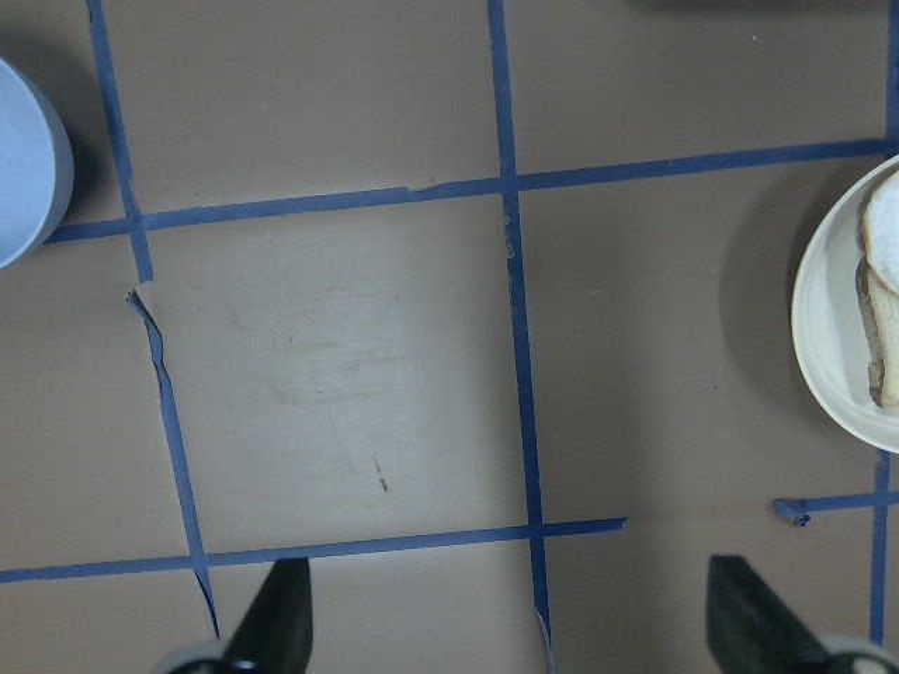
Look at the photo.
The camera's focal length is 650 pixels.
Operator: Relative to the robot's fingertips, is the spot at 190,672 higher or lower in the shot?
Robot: lower
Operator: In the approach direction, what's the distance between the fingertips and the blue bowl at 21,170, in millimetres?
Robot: 265 millimetres
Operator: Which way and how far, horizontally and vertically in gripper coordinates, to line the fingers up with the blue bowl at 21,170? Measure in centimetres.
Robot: left 28.8 centimetres / up 13.5 centimetres
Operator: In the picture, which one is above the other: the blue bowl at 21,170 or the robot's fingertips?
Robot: the blue bowl at 21,170
